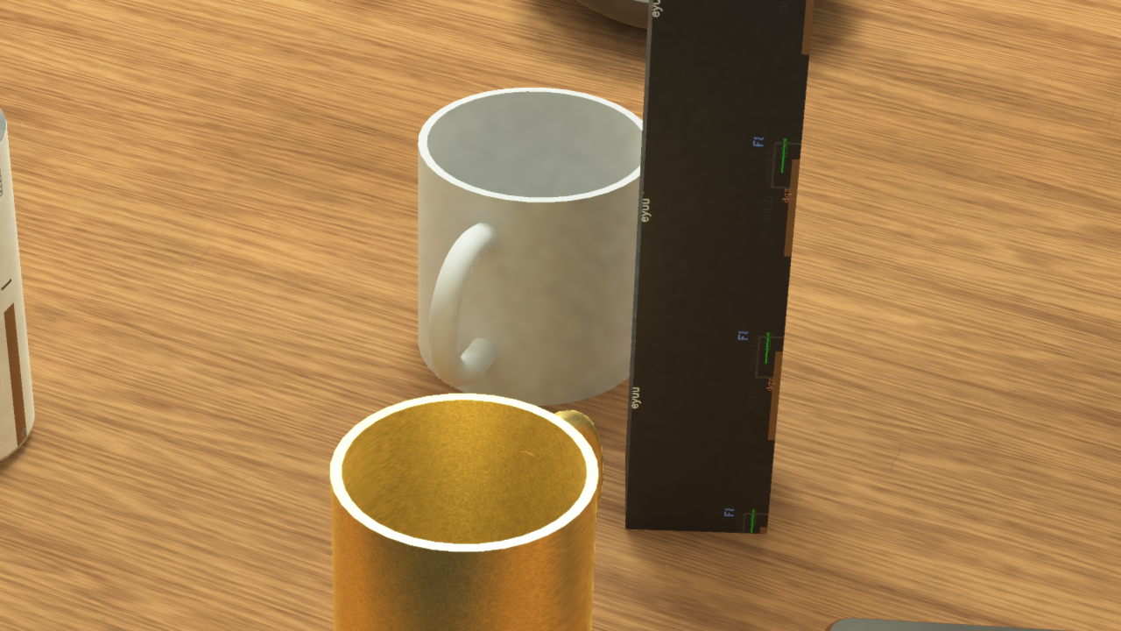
> In this picture, how far from the camera is the mug @ (528, 254)? No need to be exact. Answer in a sentence.
Relative to the camera, the mug @ (528, 254) sits at a depth of 884 mm.
> So how far away from us is the surface at (335, 492) in this picture? No need to be exact. Tell me briefly.
The camera depth at the surface at (335, 492) is 711 mm.
> Estimate the distance between the camera and the surface at (775, 108). No need to be exact. Tell me briefly.
The surface at (775, 108) is at a depth of 773 mm.
> How far away does the surface at (358, 563) sit from the point where this was shot? No need to be exact. Answer in a sentence.
The range from the camera to the surface at (358, 563) is 708 mm.
